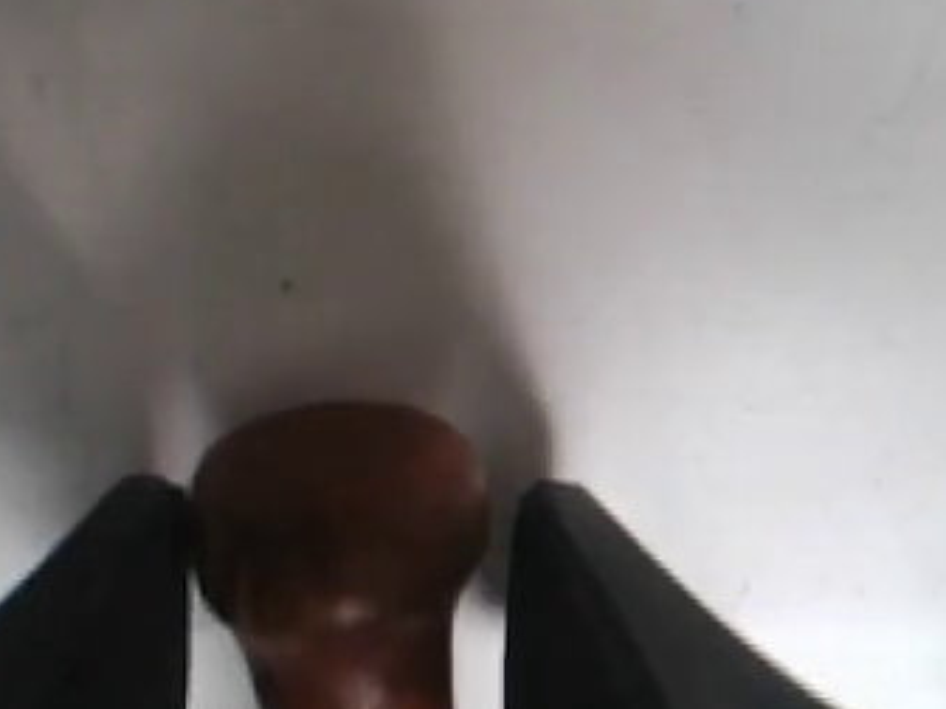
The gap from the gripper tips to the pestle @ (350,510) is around 0.016 m.
